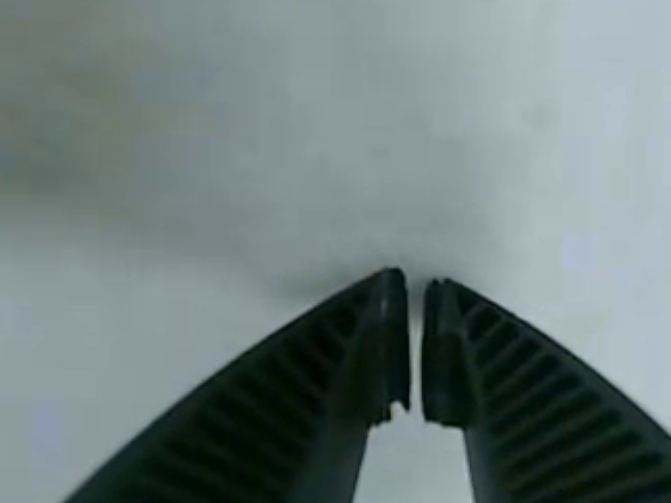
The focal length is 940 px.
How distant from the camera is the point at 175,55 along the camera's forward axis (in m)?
0.117

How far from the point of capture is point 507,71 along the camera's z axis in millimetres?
112

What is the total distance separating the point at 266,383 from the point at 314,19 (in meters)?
0.043

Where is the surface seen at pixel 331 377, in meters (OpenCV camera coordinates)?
(0.000, 0.014, 0.111)

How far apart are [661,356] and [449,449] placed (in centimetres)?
3.8

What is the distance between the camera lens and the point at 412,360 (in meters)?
0.136

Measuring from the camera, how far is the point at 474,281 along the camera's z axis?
0.434 feet

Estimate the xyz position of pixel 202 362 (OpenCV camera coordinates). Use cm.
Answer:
(-2.0, 1.6, 14.7)

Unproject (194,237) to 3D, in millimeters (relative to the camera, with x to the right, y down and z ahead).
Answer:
(-19, -2, 133)

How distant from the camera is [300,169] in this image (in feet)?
0.409

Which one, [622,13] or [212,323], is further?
[212,323]

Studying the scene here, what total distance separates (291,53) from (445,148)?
0.91 inches

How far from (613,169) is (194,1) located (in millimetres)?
56

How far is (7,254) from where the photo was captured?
0.139m

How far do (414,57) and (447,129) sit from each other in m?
0.011

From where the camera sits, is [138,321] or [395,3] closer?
[395,3]

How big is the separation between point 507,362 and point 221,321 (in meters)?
0.049

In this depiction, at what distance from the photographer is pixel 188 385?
0.492ft

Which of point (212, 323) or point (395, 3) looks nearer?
point (395, 3)

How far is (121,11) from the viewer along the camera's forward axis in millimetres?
114

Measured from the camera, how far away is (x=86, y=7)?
0.375 ft
